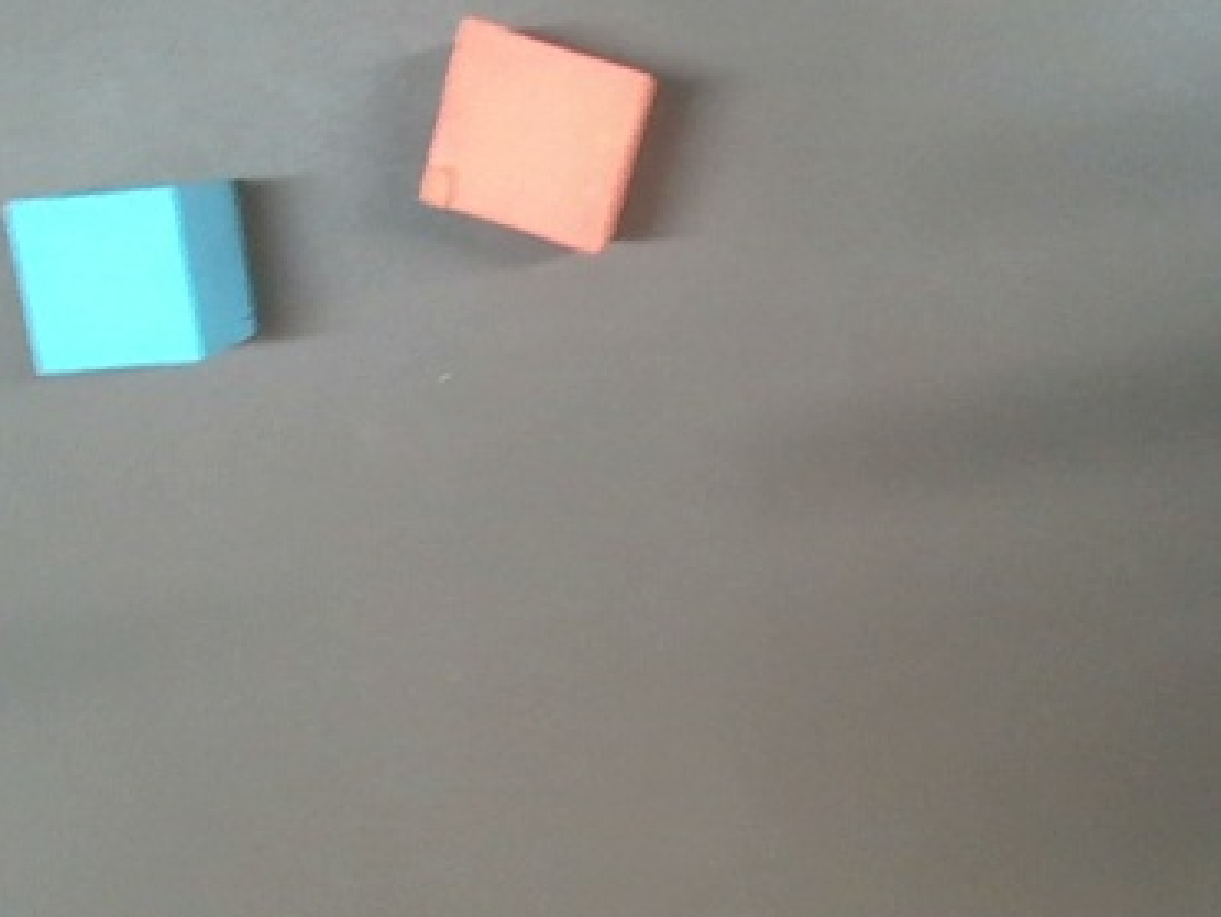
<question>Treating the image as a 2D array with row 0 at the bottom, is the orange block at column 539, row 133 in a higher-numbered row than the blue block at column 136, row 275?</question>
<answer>Yes.</answer>
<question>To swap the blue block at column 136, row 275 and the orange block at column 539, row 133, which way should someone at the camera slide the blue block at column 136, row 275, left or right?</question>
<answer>Right.</answer>
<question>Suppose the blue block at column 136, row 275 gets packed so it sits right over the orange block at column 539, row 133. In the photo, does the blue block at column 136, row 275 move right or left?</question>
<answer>Right.</answer>
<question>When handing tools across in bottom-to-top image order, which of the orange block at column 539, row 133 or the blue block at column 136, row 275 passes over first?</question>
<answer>The blue block.</answer>
